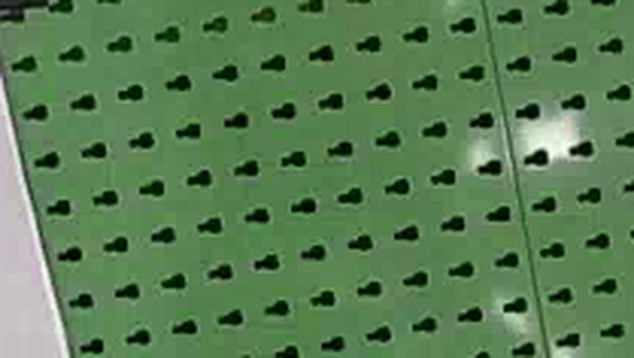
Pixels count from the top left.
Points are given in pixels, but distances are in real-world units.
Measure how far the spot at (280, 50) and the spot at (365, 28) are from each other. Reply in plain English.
The distance is about 90 mm.
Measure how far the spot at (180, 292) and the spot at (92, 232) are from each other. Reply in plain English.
The distance is about 110 mm.
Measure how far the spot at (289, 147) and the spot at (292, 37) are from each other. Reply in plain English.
The distance is about 111 mm.
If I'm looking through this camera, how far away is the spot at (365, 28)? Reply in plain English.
About 687 mm from the camera.
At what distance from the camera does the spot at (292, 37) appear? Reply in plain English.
That's 689 mm.
